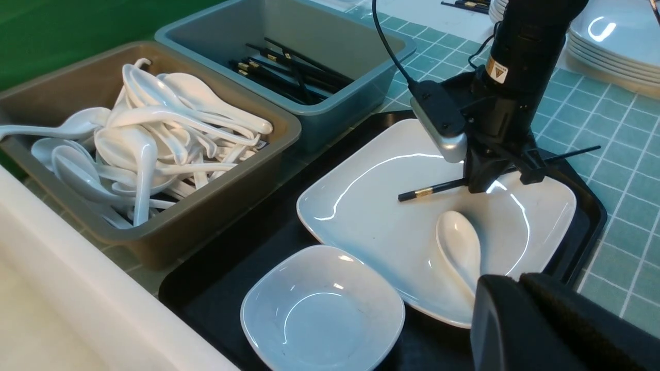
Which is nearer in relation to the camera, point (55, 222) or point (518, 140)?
point (55, 222)

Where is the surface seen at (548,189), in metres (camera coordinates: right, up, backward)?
(0.235, 0.002, -0.510)

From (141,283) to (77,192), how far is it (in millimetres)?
110

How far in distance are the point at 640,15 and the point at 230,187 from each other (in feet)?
2.721

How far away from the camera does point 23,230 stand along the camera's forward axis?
328 millimetres

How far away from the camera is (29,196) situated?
1.085ft

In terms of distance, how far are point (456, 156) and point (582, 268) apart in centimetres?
18.4

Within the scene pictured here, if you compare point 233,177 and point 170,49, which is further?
point 170,49

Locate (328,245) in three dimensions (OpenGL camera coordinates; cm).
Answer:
(-0.4, -5.3, -46.0)

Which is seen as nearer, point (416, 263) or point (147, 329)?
point (147, 329)

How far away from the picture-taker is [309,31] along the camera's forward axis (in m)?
0.723

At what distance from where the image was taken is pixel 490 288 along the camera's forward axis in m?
0.107

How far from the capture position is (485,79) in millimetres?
414

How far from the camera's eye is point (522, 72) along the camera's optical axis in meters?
0.389

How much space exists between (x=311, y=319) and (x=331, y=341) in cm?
2.7

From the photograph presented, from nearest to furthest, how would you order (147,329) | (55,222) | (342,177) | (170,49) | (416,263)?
(147,329)
(55,222)
(416,263)
(342,177)
(170,49)

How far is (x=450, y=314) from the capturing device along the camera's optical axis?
422mm

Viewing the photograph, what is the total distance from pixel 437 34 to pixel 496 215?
44.5 centimetres

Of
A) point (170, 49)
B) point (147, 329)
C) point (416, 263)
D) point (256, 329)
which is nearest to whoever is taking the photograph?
point (147, 329)

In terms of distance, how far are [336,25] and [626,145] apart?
1.391 feet

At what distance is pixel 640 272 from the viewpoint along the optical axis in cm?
46.0

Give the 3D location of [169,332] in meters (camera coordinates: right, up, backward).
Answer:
(-0.089, -0.078, -0.257)

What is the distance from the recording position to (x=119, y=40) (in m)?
0.622
